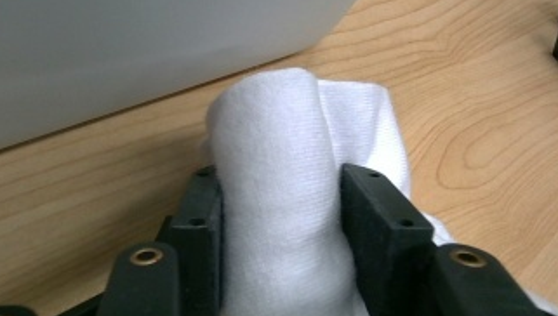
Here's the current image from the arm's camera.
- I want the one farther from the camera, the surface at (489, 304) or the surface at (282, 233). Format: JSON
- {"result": "surface at (282, 233)"}
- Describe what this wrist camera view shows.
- A black two-fingered gripper is around a bunched piece of white fabric. Below it is a light brown surface with a wood look, and a smooth pale object sits at the upper left.
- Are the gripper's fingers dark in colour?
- Yes, they are black.
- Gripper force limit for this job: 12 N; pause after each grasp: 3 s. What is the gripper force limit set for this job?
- The gripper force limit is 12 N.
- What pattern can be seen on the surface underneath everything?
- It has a wood grain pattern with curved lines.
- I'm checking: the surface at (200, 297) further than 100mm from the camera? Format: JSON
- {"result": false}
